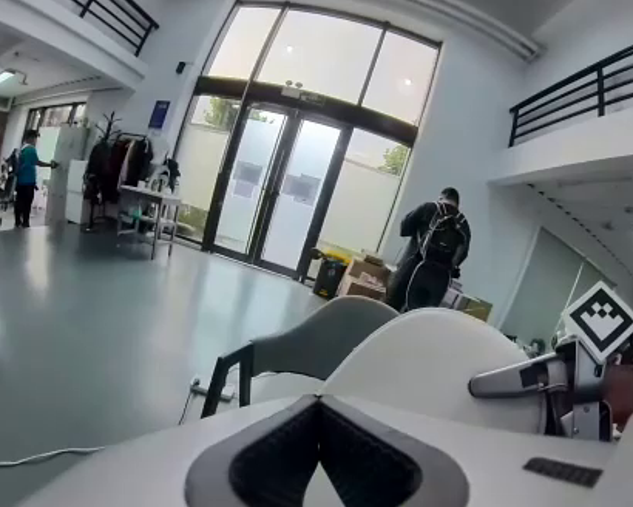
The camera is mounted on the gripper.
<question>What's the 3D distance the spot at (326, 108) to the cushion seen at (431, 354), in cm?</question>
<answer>371 cm</answer>
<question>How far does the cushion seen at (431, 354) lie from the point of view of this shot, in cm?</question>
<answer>25 cm</answer>
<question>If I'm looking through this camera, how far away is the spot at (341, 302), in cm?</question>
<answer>66 cm</answer>
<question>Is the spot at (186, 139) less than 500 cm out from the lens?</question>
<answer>Yes</answer>
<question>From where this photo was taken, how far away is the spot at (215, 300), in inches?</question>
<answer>80 in</answer>
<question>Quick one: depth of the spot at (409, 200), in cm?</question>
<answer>304 cm</answer>
